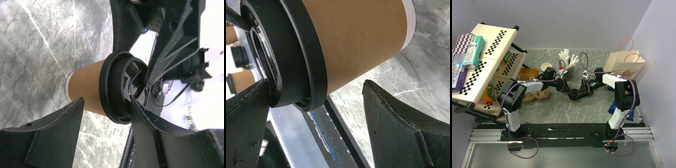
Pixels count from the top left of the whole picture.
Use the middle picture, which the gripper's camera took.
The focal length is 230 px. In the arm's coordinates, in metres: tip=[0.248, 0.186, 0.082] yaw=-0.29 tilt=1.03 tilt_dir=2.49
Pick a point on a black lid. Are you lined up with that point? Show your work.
Black lid: pixel (304, 35)
Where the gripper would land if lowered vertically: (399, 51)
Gap right in the image ~ 0.016 m (measured parallel to the ground, though from here the point appears left of the landing spot)
Gap up in the image ~ 0.047 m
Image right, in the arm's axes = (cos(yaw), sin(yaw)) = (cos(-0.29), sin(-0.29)) = (0.958, -0.286)
Image up, in the arm's axes = (-sin(yaw), cos(yaw)) = (0.286, 0.958)
Move = gap right * image right + gap up * image up = 0.016 * (0.958, -0.286) + 0.047 * (0.286, 0.958) = (0.029, 0.040) m
Goal = tip + move = (0.248, 0.186) + (0.029, 0.040) = (0.277, 0.226) m
Distance to move = sqrt(0.029**2 + 0.040**2) = 0.049 m
Lined up (within 0.02 m)? 0.049 >= 0.02, so no
